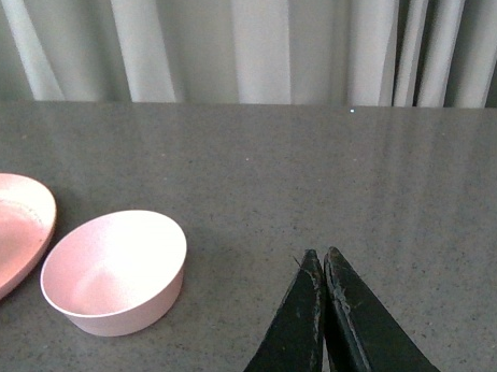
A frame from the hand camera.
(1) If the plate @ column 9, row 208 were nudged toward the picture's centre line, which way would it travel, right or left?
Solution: right
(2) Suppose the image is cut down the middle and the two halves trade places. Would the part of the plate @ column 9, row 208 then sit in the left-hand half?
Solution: no
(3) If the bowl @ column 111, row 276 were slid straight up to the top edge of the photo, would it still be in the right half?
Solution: no
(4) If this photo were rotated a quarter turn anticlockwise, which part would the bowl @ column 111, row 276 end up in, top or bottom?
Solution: bottom
